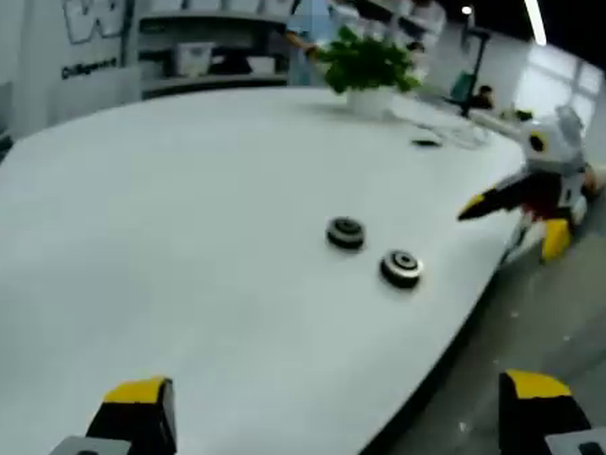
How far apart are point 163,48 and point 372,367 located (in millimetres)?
2873

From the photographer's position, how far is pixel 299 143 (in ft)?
1.92

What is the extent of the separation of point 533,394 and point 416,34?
4543 millimetres

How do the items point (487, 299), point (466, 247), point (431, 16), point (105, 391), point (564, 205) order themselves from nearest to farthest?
1. point (105, 391)
2. point (564, 205)
3. point (487, 299)
4. point (466, 247)
5. point (431, 16)

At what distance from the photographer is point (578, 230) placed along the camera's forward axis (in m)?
0.21

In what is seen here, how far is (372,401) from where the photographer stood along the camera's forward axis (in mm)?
171

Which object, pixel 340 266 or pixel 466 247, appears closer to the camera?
pixel 340 266

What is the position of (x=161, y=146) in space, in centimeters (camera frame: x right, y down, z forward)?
(-28.8, -16.6, 51.7)

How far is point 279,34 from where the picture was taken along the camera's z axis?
99.95 inches

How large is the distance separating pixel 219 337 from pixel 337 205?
0.24 meters

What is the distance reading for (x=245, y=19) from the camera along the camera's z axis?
193.2 centimetres

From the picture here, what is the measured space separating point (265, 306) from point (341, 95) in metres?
1.28

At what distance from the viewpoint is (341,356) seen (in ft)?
0.66

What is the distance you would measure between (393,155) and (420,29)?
4.04 m

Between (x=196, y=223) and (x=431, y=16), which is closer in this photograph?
(x=196, y=223)

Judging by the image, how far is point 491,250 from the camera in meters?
0.34

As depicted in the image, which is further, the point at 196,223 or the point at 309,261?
the point at 196,223

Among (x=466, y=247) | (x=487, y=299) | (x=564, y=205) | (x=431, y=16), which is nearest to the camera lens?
(x=564, y=205)

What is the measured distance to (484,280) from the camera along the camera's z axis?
28.9 cm

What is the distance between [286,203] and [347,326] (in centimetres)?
19.7

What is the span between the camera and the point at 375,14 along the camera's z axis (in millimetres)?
2836

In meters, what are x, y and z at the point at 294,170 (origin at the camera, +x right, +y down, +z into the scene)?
(-0.015, -0.093, 0.466)

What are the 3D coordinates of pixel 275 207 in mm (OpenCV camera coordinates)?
(-35, -26, 365)
